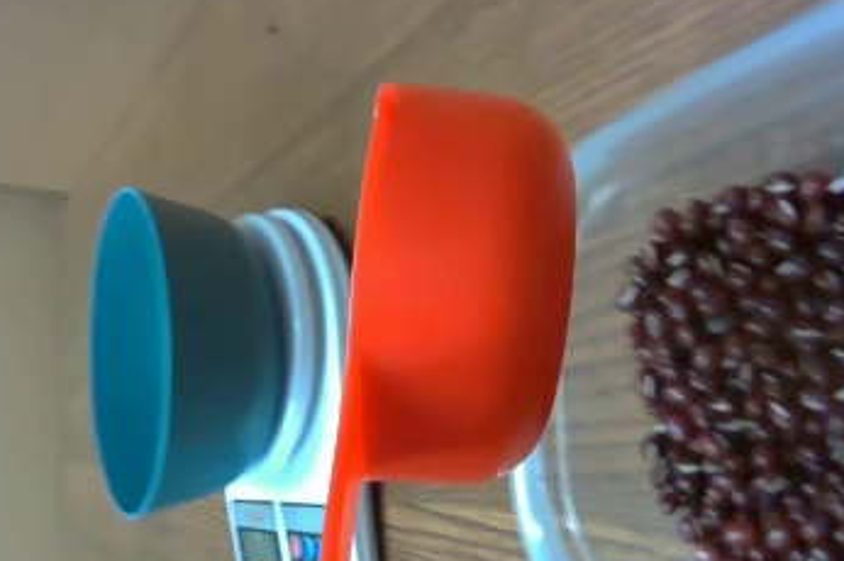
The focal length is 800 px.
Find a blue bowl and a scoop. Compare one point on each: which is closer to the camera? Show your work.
Blue bowl: pixel (184, 303), depth ~ 33.6 cm
Scoop: pixel (467, 220), depth ~ 10.5 cm
Depths: 10.5 < 33.6
Answer: scoop
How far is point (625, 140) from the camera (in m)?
0.160
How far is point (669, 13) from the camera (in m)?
0.238
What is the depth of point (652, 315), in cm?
19.3
